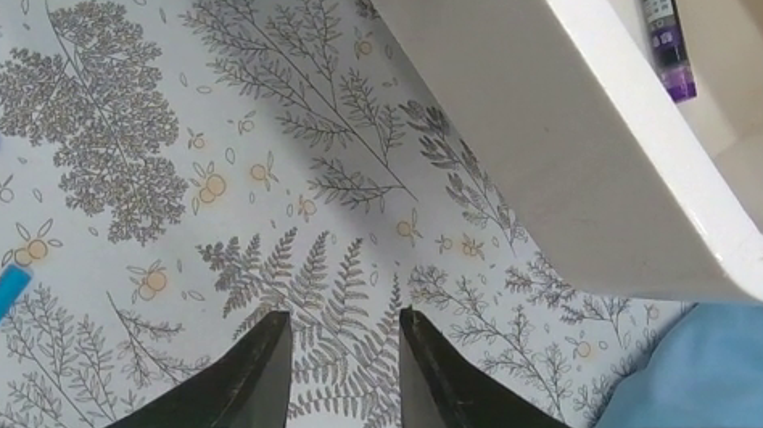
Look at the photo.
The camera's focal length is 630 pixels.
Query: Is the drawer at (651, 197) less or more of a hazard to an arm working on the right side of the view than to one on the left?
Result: More
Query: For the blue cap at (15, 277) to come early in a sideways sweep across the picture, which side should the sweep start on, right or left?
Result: Left
